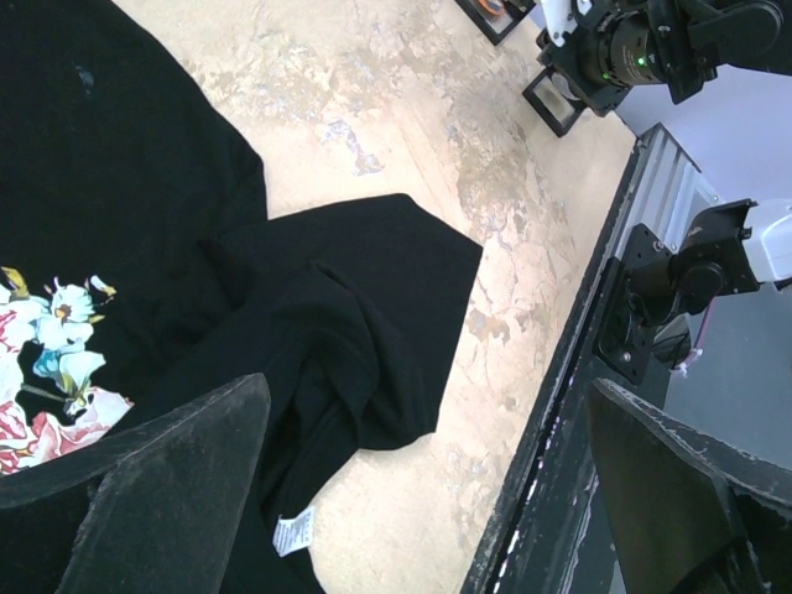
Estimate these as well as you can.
**What lateral offset do the fingertips have to make up to be aligned with the label? I need it in cm. No need to be exact. Return JSON. Count right as positive.**
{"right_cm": -9}

**In the direction the fingers point, how far is the label ahead of the jaws? I need it in cm. No need to be exact. Return JSON.**
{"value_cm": 3}

